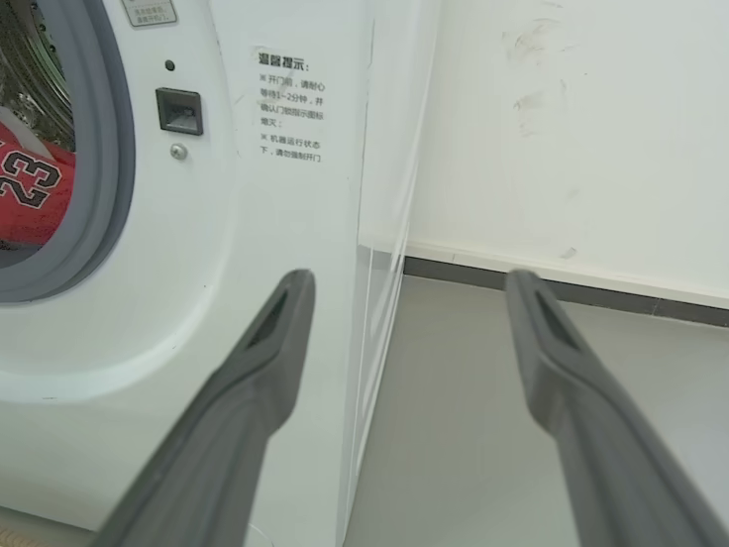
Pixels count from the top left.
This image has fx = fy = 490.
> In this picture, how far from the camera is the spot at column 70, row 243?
about 31.8cm
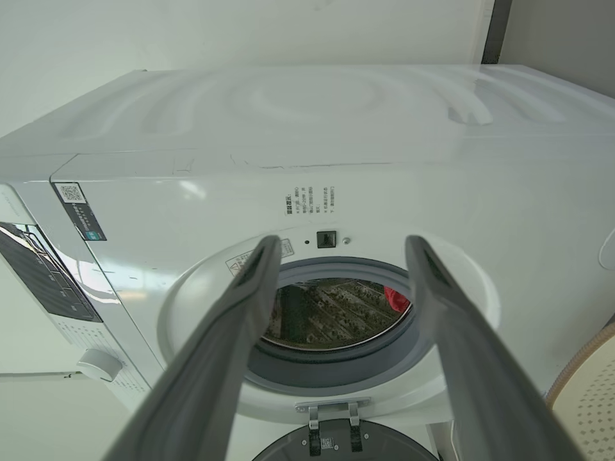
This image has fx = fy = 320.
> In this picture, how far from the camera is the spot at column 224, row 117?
about 41.2cm
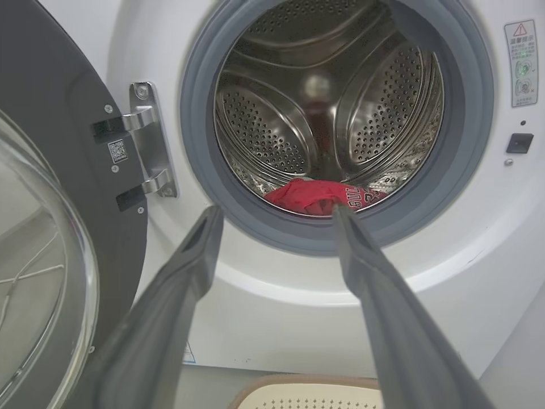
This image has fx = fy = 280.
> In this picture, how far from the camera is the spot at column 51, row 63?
about 21.5cm
